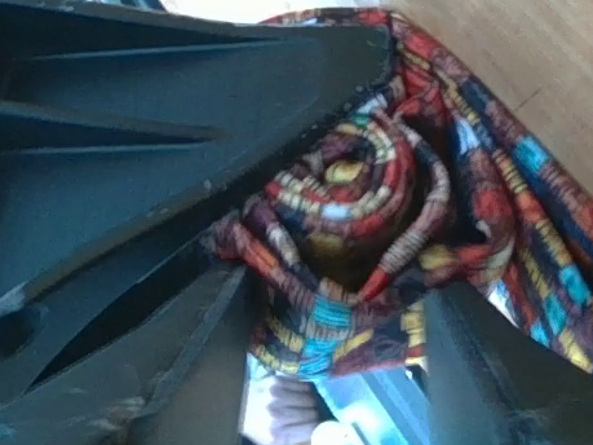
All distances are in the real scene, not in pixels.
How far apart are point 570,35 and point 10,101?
0.344 ft

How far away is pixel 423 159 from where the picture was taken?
0.459 ft

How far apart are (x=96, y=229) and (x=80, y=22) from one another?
4.0 cm

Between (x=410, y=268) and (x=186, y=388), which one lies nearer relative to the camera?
(x=186, y=388)

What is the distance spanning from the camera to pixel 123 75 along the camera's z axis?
0.517 ft

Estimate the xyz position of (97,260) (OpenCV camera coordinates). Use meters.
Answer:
(-0.031, 0.006, 0.134)

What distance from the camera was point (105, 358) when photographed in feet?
0.32

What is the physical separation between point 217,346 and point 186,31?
0.220ft

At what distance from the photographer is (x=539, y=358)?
0.09 metres

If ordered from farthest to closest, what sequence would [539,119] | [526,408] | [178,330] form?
1. [539,119]
2. [178,330]
3. [526,408]

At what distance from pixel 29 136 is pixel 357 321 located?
0.07 meters

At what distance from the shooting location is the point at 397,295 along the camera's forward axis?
0.14m

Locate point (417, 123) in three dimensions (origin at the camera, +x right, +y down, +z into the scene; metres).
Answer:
(0.021, -0.017, 0.144)

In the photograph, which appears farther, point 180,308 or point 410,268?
point 410,268

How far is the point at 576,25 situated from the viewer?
0.10 metres

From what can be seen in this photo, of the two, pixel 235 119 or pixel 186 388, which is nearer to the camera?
pixel 186 388

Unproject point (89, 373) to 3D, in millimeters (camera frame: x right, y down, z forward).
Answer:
(-22, 16, 92)

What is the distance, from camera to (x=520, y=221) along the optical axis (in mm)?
136

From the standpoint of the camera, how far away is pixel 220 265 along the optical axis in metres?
0.14

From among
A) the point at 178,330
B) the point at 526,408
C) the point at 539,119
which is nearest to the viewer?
the point at 526,408

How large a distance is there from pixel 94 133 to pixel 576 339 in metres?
0.09

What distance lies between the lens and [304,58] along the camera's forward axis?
0.15m
